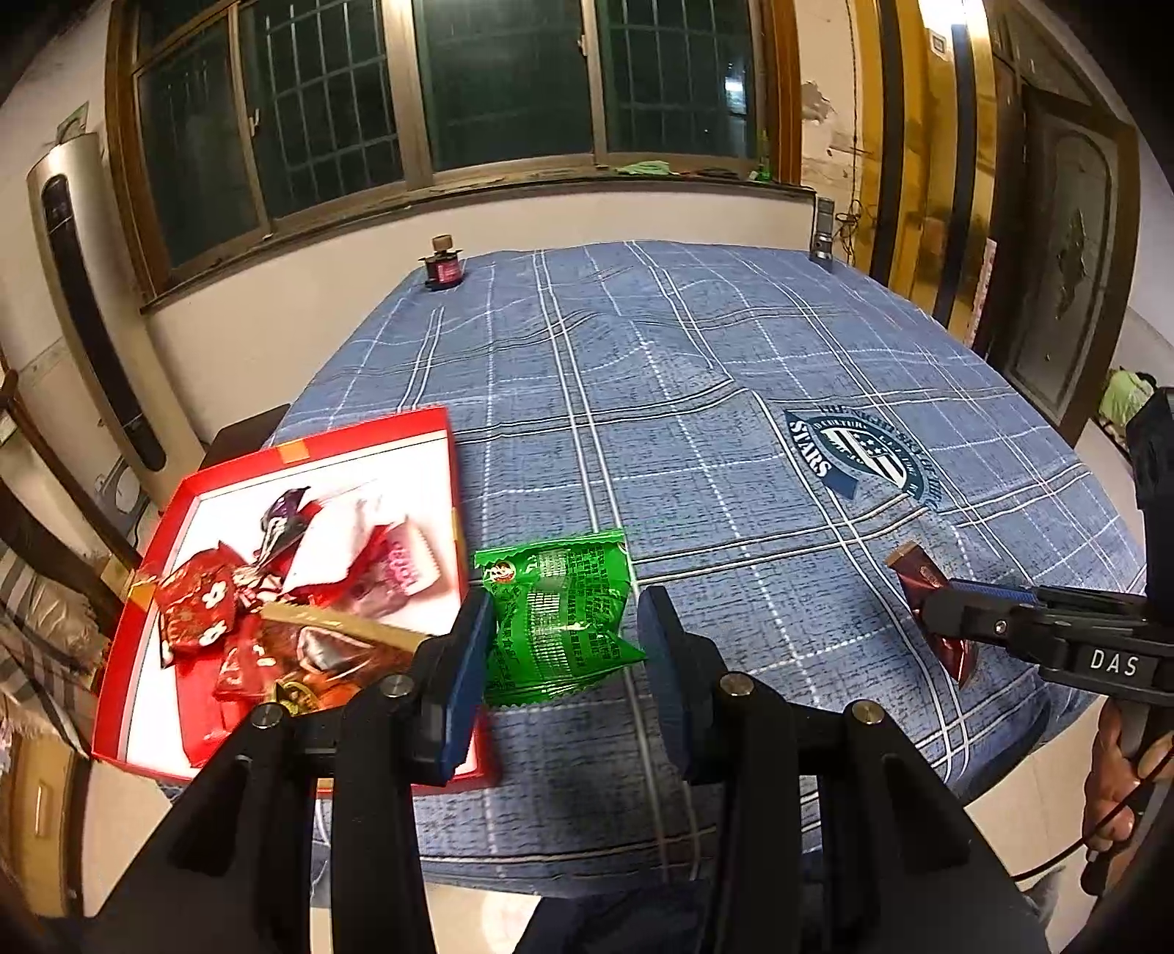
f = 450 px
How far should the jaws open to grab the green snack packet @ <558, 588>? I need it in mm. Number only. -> 32
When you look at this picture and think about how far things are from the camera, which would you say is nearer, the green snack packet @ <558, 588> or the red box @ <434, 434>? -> green snack packet
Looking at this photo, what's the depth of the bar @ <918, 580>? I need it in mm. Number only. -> 143
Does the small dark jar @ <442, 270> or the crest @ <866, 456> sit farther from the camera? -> small dark jar
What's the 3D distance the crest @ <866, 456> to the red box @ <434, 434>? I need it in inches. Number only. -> 13.7
